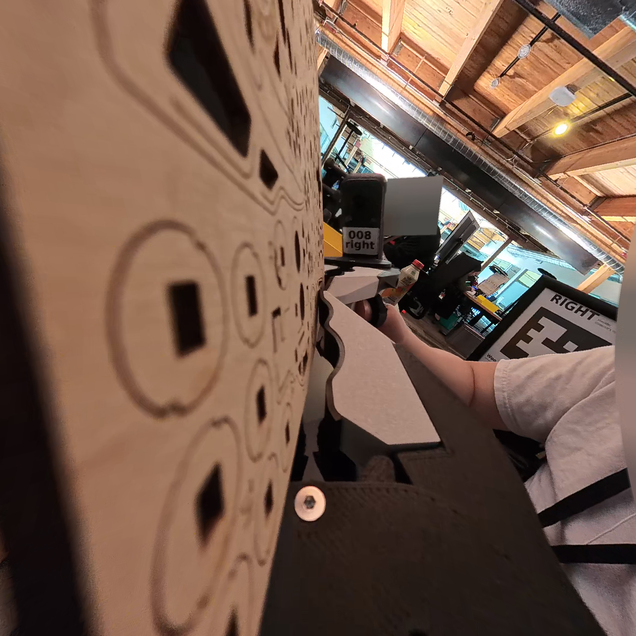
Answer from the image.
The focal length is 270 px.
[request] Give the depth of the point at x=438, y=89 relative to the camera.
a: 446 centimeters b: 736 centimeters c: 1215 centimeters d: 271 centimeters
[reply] a: 446 centimeters
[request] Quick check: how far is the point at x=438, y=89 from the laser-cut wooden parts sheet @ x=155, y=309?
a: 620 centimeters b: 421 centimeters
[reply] a: 620 centimeters
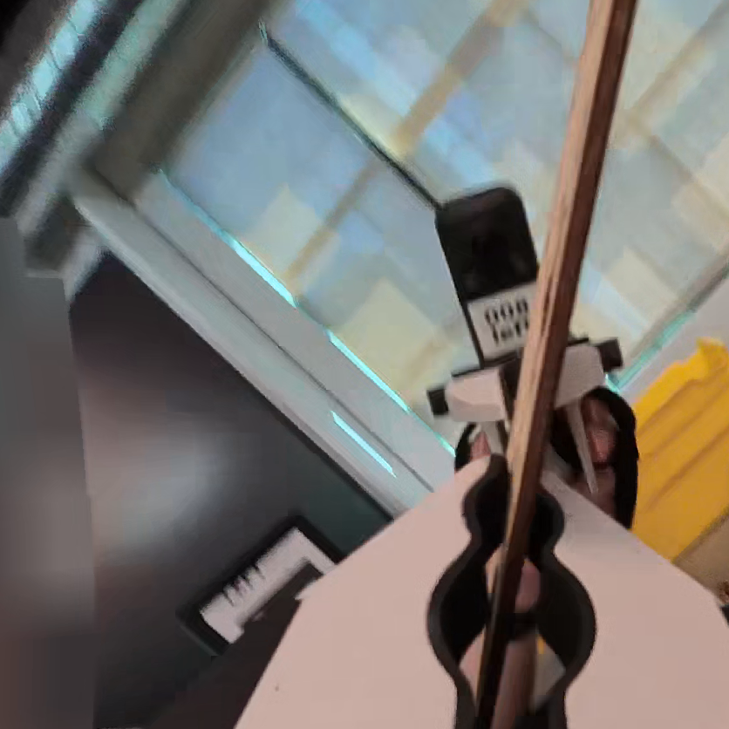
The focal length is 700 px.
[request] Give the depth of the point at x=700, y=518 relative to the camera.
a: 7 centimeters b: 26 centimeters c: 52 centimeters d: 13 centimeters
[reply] c: 52 centimeters
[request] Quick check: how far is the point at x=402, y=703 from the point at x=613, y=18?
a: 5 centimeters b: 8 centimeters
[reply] b: 8 centimeters
